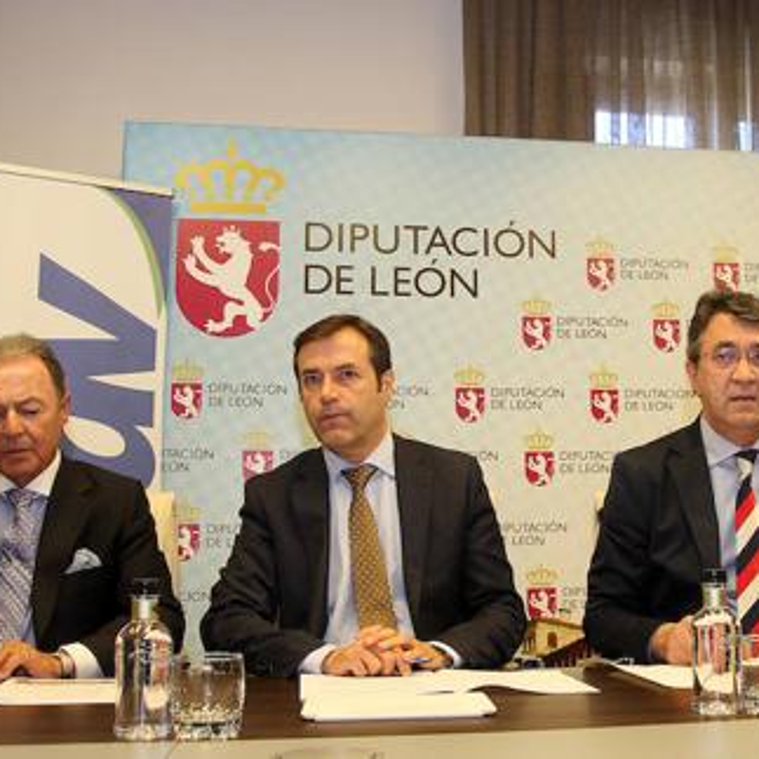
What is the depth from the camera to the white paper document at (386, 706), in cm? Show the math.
Edge pixels: (300, 710), (494, 704)
Physical size parallel to the image plane ≈ 26.6 cm
Size in the image = √((494 - 300)² + (710 - 704)²) = 194 px
Focal length ≈ 1230 px
Distance = focal length · physical size / size in the image = 1230 · 26.6 / 194 = 168.6 cm
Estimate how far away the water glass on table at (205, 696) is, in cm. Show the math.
Edge pixels: (209, 652), (209, 740)
Physical size parallel to the image plane ≈ 11.1 cm
Size in the image = 740 - 652 = 88 px
Distance = focal length · physical size / size in the image = 1230 · 11.1 / 88 = 155.1 cm
